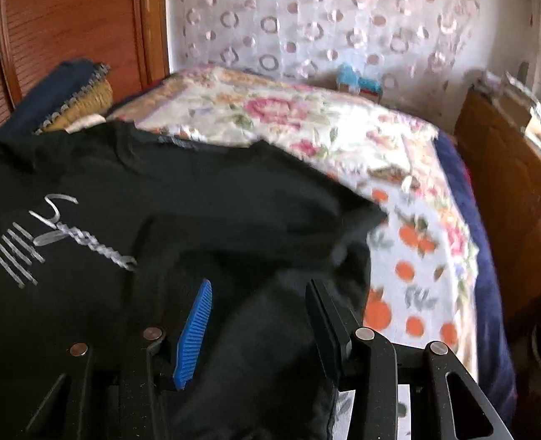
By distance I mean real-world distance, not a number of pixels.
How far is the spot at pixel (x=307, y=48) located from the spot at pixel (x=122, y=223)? about 181.2 cm
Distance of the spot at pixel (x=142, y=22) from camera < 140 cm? yes
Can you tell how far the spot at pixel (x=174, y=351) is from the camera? about 6.7 cm
